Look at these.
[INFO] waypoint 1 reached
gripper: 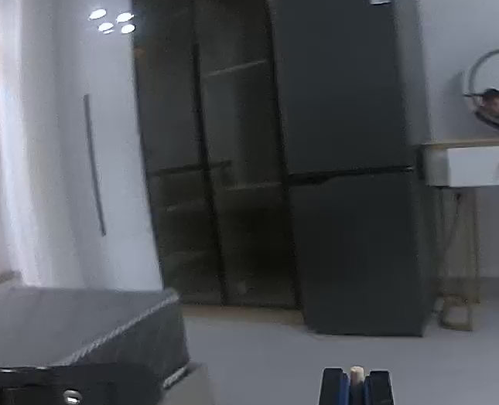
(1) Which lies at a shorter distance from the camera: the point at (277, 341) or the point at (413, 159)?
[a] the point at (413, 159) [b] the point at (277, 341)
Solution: [a]
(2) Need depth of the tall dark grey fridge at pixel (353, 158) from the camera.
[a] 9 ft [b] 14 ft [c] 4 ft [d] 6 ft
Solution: [d]
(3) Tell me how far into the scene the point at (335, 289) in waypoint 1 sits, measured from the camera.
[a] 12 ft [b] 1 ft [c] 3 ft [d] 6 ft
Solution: [d]
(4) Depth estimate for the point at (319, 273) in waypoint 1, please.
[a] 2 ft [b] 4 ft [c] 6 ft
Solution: [c]
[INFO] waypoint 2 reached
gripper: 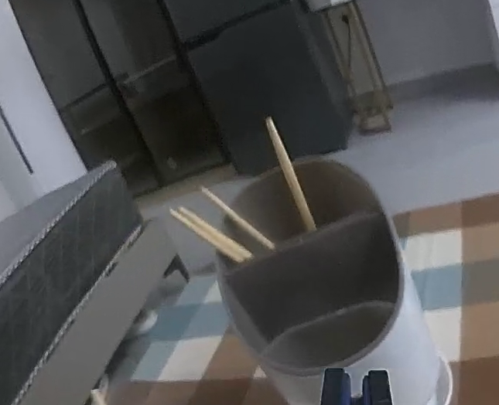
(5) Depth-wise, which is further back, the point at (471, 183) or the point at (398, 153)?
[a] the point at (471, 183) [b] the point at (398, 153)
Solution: [b]
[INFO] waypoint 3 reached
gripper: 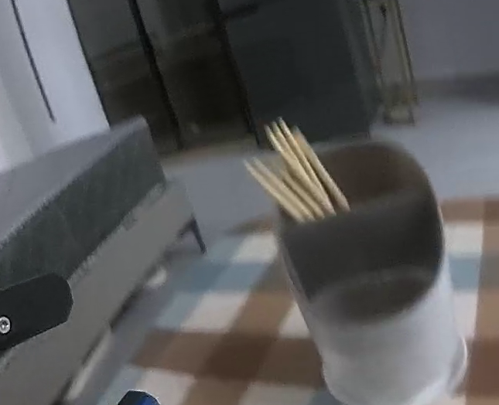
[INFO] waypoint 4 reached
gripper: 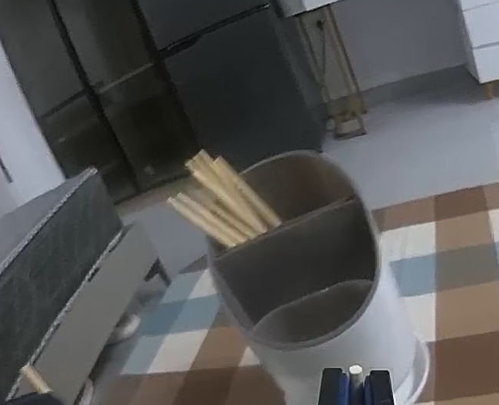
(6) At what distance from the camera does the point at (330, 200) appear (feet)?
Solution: 1 ft.
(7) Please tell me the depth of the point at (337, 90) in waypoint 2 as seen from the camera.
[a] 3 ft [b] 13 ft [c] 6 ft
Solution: [c]
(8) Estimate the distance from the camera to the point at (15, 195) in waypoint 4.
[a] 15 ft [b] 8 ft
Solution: [b]
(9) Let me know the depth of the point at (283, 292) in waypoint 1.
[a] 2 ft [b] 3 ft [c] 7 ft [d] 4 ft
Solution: [c]
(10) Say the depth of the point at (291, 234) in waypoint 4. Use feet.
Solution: 1 ft.
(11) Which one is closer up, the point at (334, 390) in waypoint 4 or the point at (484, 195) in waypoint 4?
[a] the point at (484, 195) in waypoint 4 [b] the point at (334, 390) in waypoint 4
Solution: [b]
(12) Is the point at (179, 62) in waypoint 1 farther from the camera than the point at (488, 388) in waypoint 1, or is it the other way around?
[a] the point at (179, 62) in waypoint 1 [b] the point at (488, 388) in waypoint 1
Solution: [a]
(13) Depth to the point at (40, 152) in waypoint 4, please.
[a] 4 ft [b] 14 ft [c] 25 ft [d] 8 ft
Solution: [d]
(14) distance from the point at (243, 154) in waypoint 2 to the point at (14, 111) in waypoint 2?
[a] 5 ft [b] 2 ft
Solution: [a]
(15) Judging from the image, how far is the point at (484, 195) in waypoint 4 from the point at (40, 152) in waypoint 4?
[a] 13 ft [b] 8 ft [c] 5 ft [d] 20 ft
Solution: [b]
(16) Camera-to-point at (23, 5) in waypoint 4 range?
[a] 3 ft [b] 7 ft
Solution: [b]
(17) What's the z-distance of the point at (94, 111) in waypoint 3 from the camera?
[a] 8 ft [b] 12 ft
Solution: [a]
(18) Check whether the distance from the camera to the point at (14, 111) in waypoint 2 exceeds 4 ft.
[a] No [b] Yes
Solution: [b]
